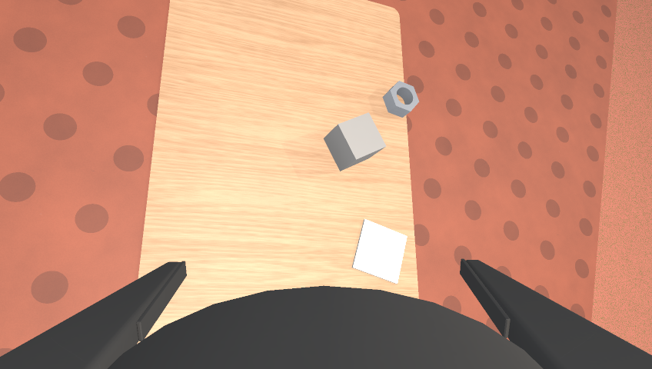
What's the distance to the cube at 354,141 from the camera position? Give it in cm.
39.3 centimeters

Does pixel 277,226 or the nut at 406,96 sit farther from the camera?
the nut at 406,96

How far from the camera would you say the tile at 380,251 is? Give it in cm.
41.2 centimeters

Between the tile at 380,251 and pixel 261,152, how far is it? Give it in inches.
5.9 inches

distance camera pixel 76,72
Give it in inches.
13.9 inches

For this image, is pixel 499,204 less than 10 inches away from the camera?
nope

